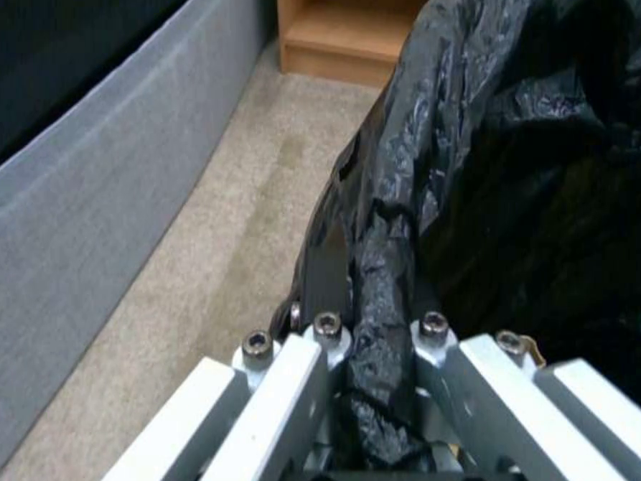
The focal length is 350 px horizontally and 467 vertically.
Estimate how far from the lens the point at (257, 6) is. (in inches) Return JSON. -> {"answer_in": 32.5}
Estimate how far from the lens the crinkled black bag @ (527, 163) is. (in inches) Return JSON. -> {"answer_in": 7.1}
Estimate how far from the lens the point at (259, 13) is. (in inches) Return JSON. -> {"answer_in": 33.0}
